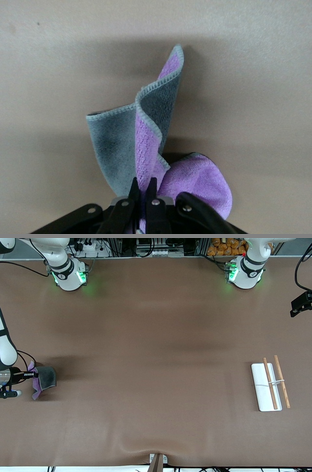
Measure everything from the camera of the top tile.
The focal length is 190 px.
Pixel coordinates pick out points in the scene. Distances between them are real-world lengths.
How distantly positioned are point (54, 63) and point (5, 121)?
0.375 feet

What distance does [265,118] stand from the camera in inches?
7.00

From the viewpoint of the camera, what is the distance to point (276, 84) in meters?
0.17

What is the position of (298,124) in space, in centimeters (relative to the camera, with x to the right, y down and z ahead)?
(13.1, 0.6, 17.4)

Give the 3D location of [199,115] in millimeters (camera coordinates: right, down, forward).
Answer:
(43, -2, 190)

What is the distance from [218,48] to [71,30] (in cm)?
14.3

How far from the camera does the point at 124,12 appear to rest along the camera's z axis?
0.561 feet

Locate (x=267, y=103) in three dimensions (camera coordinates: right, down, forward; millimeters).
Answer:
(102, -13, 173)

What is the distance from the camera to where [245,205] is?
21.4 cm

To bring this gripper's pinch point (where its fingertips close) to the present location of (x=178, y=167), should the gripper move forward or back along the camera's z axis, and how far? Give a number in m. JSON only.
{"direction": "forward", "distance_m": 0.020}

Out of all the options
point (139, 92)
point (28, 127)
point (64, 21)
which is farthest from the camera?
point (28, 127)

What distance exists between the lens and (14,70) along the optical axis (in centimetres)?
21.4

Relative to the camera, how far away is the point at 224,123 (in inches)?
7.37

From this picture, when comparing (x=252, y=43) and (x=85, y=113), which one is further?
(x=85, y=113)

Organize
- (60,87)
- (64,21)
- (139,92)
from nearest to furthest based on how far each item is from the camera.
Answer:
(139,92)
(64,21)
(60,87)

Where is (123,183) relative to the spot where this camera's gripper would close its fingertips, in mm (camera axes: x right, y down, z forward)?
(-28, 15, 49)

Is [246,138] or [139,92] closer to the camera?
[139,92]

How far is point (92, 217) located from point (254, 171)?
16.7 centimetres

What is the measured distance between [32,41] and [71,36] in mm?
48

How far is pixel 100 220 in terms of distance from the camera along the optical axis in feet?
0.35

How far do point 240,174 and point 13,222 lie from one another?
36.2 cm

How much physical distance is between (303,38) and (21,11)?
0.860ft

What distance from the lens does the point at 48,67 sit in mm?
205

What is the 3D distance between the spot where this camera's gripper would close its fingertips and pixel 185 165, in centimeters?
4.6

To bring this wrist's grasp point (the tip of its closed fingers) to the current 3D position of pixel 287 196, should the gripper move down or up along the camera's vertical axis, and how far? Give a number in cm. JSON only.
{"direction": "down", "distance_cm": 2.5}

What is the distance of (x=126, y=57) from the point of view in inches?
7.26

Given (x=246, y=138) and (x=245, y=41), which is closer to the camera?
(x=245, y=41)
